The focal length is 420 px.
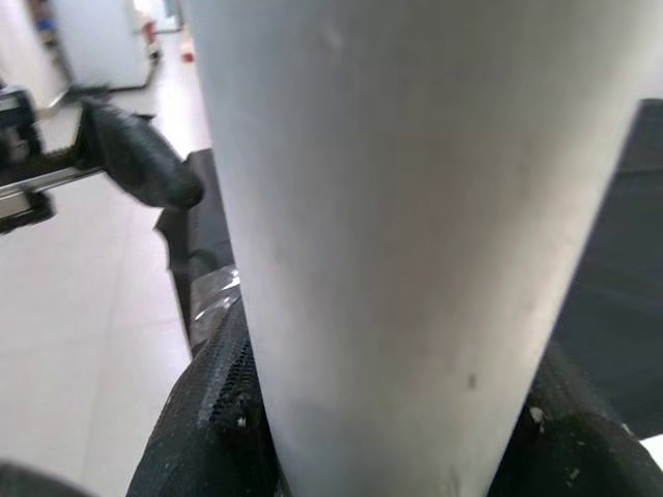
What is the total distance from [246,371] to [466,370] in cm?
3.2

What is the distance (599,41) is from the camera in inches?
1.55

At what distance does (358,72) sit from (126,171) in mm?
154

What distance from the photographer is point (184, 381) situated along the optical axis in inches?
2.47

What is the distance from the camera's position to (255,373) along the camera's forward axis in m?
0.06

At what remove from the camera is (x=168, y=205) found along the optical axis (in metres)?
0.15

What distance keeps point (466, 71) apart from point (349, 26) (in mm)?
12

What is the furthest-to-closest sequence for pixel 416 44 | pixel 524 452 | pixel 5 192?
pixel 5 192
pixel 524 452
pixel 416 44

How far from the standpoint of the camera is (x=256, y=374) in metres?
0.06

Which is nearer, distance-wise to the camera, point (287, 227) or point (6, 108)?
point (287, 227)

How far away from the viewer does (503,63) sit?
0.04 metres

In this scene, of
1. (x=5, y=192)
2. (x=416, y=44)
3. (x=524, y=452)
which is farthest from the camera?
(x=5, y=192)

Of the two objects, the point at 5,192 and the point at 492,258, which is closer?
the point at 492,258

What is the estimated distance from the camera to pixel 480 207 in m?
0.05

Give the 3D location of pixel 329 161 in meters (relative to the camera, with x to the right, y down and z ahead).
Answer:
(0.000, -0.009, 0.045)

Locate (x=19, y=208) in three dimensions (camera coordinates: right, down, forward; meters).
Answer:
(-0.130, -0.015, 0.174)

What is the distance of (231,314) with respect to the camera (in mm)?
75

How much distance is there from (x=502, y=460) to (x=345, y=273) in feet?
0.13

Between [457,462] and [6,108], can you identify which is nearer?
[457,462]

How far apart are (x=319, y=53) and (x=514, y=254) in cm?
3.1

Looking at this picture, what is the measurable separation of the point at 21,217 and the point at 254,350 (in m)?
0.17

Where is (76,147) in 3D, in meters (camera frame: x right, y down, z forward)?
(-0.112, -0.042, 0.183)

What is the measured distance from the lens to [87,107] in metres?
0.17
